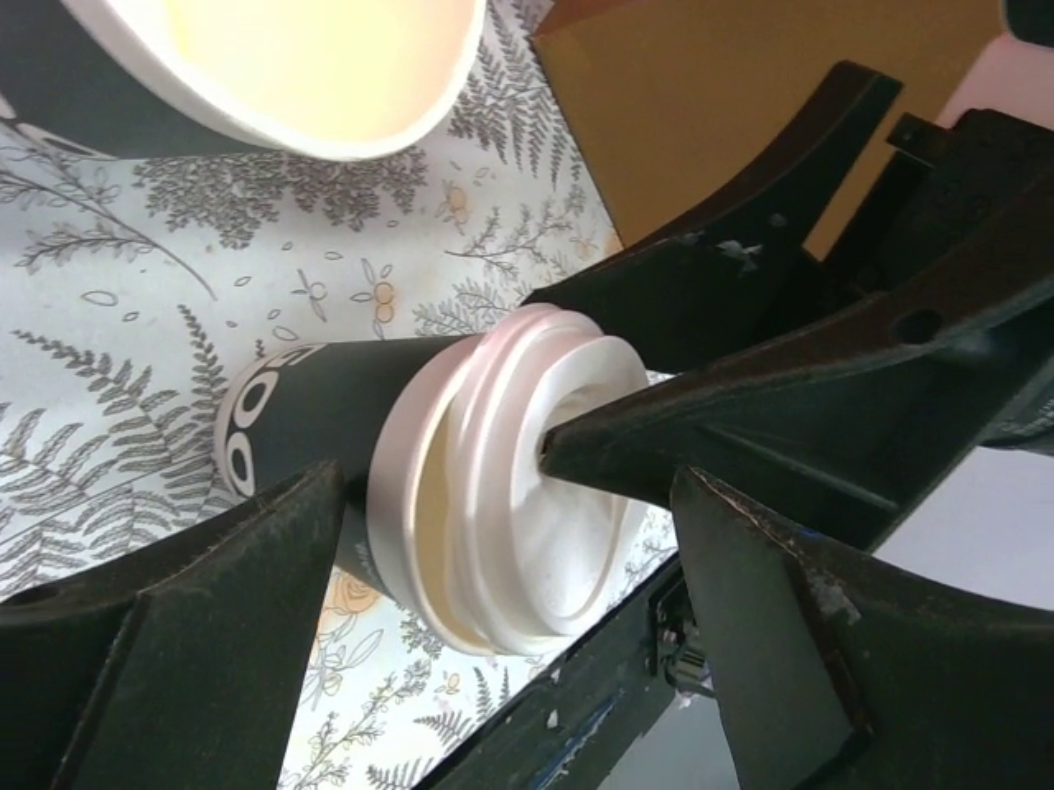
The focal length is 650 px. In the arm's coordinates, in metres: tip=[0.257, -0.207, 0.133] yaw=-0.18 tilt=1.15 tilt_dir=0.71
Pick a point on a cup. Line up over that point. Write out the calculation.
Cup: pixel (104, 78)
Spot straight below the gripper: (233, 434)
Error right in the picture ≈ -0.070 m
Error up in the picture ≈ 0.075 m
Picture right, in the arm's axes = (cos(yaw), sin(yaw)) = (cos(-0.18), sin(-0.18)) = (0.984, -0.179)
Picture up, in the arm's axes = (-sin(yaw), cos(yaw)) = (0.179, 0.984)
Move = error right × picture right + error up × picture up = -0.070 × (0.984, -0.179) + 0.075 × (0.179, 0.984) = (-0.055, 0.086) m
Goal = tip + move = (0.257, -0.207) + (-0.055, 0.086) = (0.202, -0.121) m
Length of the move = √((-0.055)² + 0.086²) = 0.102 m
Lined up before moving (within 0.02 m)? 0.102 ≥ 0.02, so no
